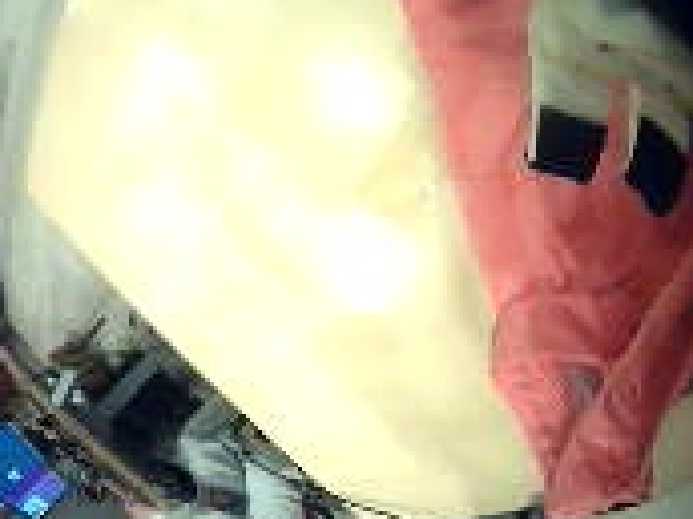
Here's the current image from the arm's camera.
- the point at x=421, y=392–the point at x=425, y=263 distance (inches): 4.9
- nearer item, the point at x=449, y=484 vs the point at x=46, y=90: point at x=46, y=90
- the point at x=86, y=500 z distance from camera (inches): 38.1
- distance from camera to the point at x=54, y=235 (inches): 50.8
- the point at x=421, y=392 camera depth (inches): 10.6
